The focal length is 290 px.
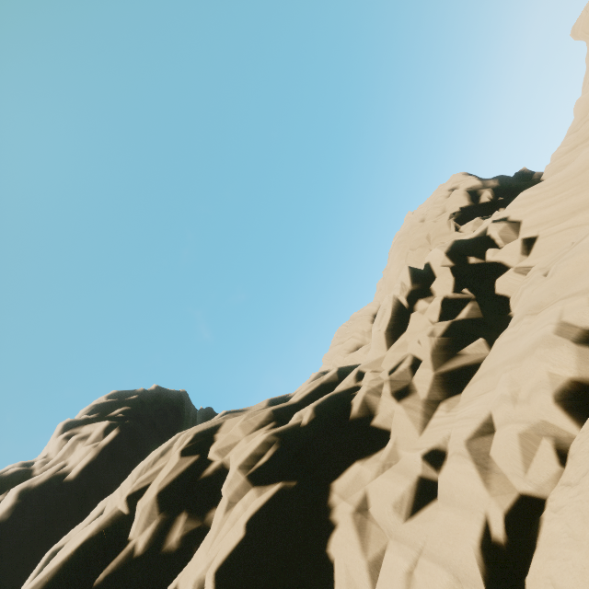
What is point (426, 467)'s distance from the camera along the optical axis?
7.62 meters

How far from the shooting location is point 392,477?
8047 mm

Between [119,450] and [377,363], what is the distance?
27815 millimetres

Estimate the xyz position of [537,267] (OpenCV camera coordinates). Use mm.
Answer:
(9454, -1054, 11438)

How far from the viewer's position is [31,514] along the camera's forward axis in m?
23.3

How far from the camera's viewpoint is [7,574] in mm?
19922

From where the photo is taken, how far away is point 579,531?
15.4 feet

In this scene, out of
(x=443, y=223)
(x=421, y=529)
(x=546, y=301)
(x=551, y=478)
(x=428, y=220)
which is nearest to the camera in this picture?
(x=551, y=478)

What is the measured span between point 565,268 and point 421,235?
12.7 metres

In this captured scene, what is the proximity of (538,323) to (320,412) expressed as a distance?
7.30 meters

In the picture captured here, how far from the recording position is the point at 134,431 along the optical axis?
30156mm

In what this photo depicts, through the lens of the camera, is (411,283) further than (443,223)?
No

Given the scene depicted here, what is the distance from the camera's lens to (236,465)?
1000 cm

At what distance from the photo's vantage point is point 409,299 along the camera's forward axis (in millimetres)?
14055

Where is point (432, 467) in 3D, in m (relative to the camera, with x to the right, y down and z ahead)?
(3.56, 4.46, 7.61)

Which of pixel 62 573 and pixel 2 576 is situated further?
pixel 2 576

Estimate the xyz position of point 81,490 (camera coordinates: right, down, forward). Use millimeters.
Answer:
(-17803, 16419, 24609)

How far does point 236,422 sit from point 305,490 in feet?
15.7

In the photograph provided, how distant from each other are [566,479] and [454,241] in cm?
1122

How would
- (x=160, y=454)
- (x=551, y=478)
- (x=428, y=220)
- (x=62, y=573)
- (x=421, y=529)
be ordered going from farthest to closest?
(x=428, y=220), (x=160, y=454), (x=62, y=573), (x=421, y=529), (x=551, y=478)

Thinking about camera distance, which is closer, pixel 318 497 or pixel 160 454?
pixel 318 497

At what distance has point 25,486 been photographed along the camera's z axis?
25000 millimetres

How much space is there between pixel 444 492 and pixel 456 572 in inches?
64.0
